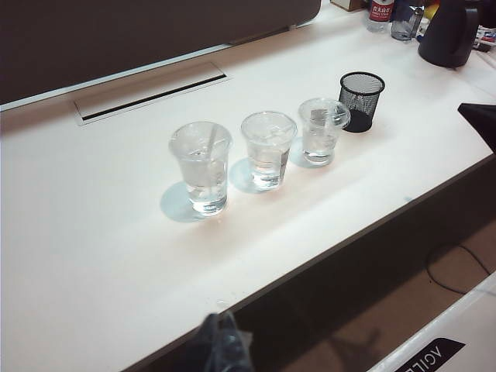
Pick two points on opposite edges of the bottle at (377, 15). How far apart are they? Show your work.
True size ≈ 6.1 cm
Endpoints: (370, 14), (390, 17)
Apparent size = √((390 − 370)² + (17 − 14)²) = 20 px
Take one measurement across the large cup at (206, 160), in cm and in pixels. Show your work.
True size ≈ 15.6 cm
Endpoints: (192, 122), (224, 205)
Apparent size = √((224 − 192)² + (205 − 122)²) = 89 px
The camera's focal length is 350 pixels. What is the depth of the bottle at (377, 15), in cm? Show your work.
Distance = focal length × true size ÷ apparent size = 350 × 6.1 ÷ 20 = 106.8 cm
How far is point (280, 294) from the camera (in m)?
1.46
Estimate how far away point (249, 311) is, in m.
1.41
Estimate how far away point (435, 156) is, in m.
0.73
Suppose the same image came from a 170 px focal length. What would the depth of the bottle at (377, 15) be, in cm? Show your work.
Distance = focal length × true size ÷ apparent size = 170 × 6.1 ÷ 20 = 51.9 cm
